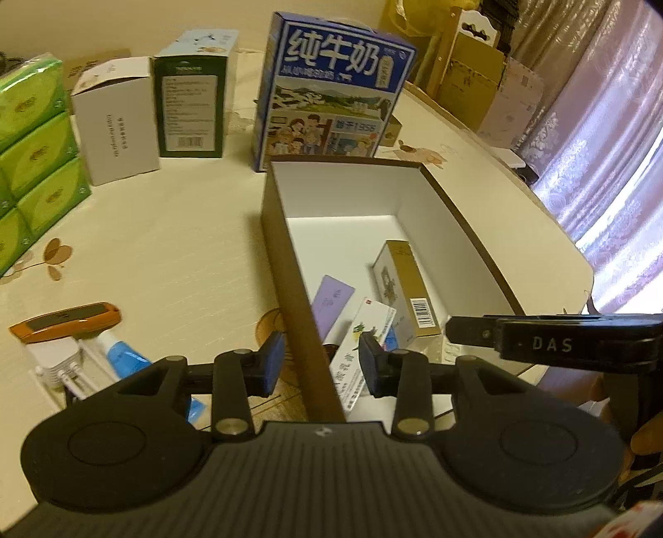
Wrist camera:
Pick the nearer of the surface at (x=218, y=205) and the surface at (x=569, y=258). the surface at (x=218, y=205)
If I'm looking through this camera, how far away is the surface at (x=414, y=294)? 36.1 centimeters
Range to the surface at (x=479, y=88)? 92.9 centimeters
How far off is the surface at (x=247, y=311) from whoever took this picture? 36.6 centimeters
